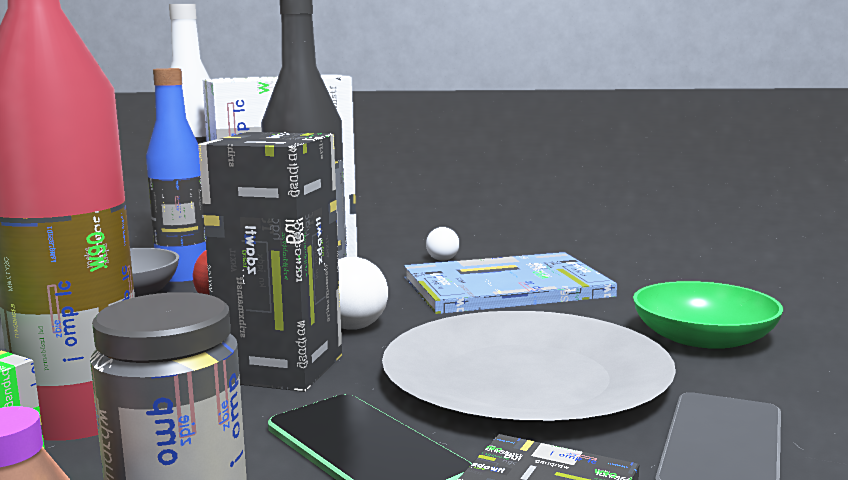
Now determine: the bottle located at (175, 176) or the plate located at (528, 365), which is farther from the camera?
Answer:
the bottle
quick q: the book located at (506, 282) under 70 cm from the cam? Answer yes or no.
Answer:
no
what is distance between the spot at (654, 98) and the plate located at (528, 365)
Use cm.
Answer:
280.7 cm
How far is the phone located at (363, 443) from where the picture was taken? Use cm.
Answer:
55.4 cm
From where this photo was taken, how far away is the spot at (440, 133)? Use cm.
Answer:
227.4 cm
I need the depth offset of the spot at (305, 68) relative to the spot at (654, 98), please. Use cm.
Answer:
-251.8 cm
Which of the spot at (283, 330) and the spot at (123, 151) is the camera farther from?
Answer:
the spot at (123, 151)
